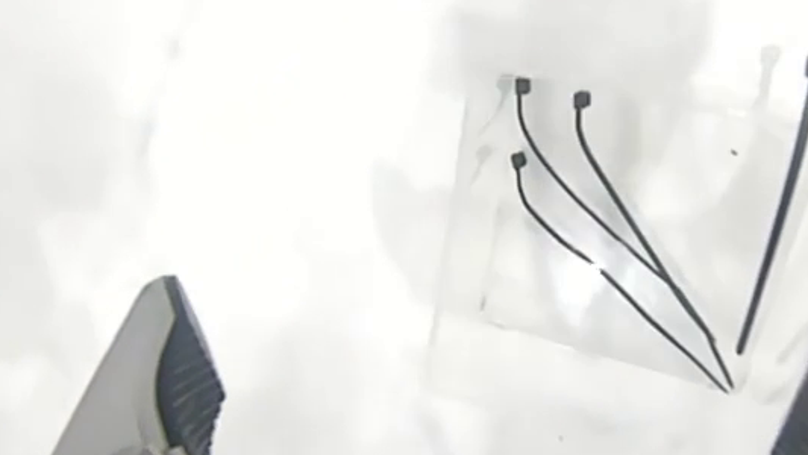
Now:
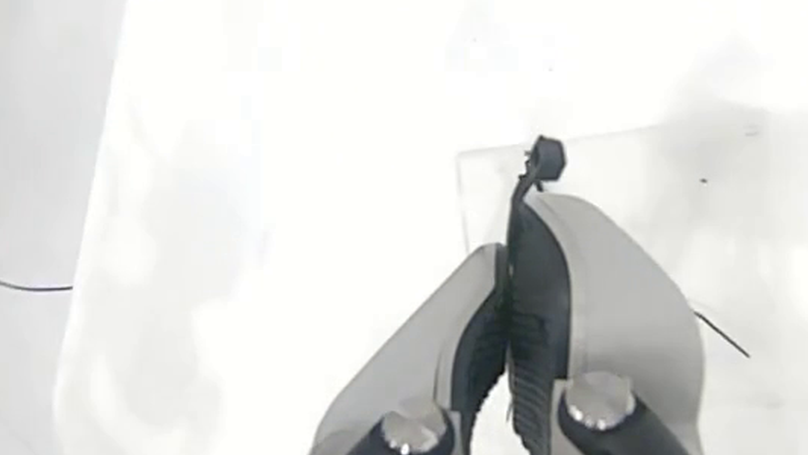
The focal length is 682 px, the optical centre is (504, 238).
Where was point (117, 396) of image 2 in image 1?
out of view
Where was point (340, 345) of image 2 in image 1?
[259, 270]
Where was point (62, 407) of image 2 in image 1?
out of view
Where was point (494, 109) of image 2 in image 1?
out of view
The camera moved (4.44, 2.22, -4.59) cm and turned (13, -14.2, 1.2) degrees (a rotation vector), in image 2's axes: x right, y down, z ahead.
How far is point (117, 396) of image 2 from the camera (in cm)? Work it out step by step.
Match in image 1: out of view, so can't triangulate
Depth ≈ 36.9 cm
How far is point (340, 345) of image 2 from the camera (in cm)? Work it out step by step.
Match in image 1: (259, 270)
Lens distortion: small
With the camera's turn undone = (259, 270) rotated by (-13, 14.2, -1.2) degrees = (435, 427)
Shift in x = 435 - 340 = 95 px
Pixels from centre = 435 - 504 = -69 px
Depth = (focal length × move right - pixels from centre × move ahead) / shift = (682 × 4.44 - (-69) × (-4.59)) / 95 = (3028.08 - 316.71) / 95 = 2711.37 / 95 = 28.5 cm
